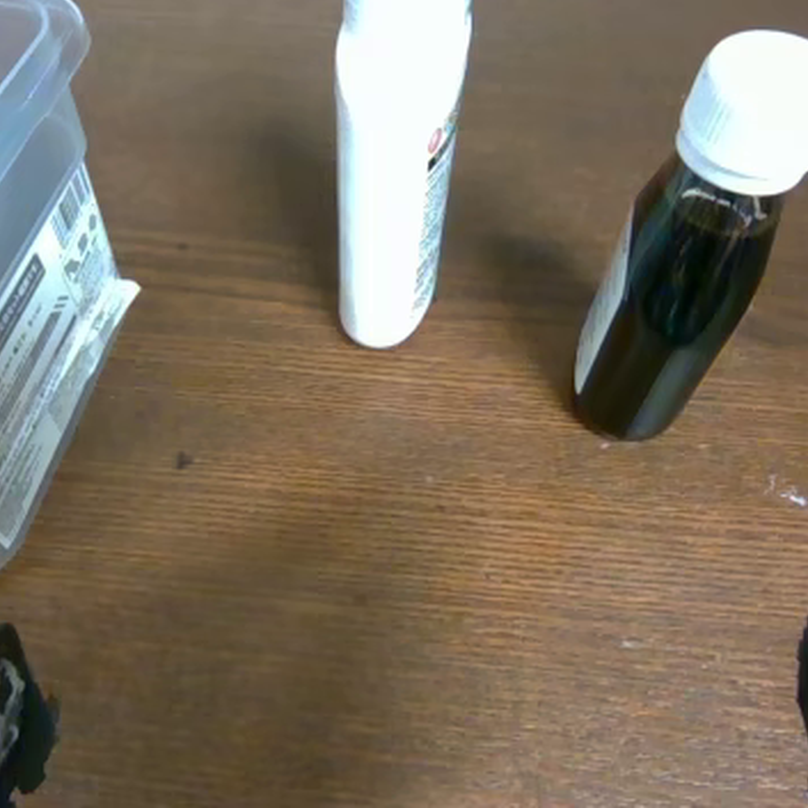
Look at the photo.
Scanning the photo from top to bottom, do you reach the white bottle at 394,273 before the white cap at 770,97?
no
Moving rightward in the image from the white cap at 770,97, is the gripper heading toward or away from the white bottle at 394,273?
away from
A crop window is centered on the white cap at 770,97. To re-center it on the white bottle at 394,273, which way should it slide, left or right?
left
